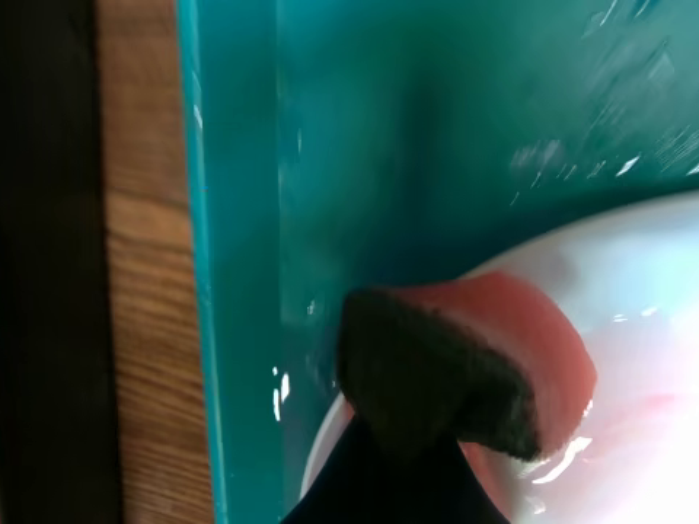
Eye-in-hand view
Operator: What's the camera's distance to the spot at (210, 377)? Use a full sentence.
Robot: The depth of the spot at (210, 377) is 0.136 m.
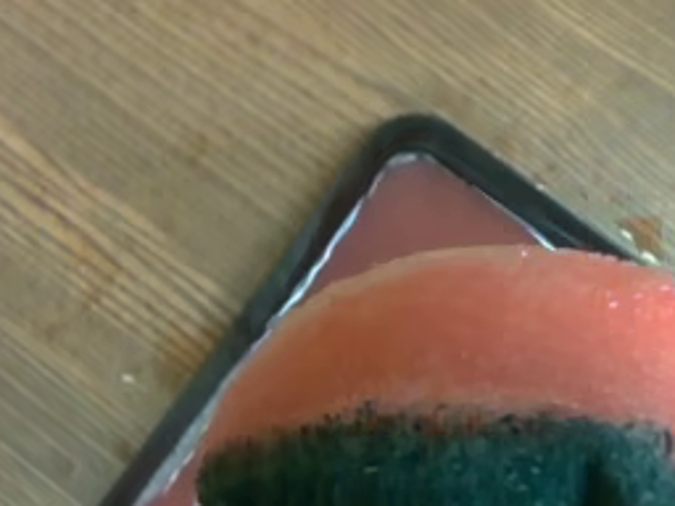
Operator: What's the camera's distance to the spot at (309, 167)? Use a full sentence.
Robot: The depth of the spot at (309, 167) is 0.414 m.
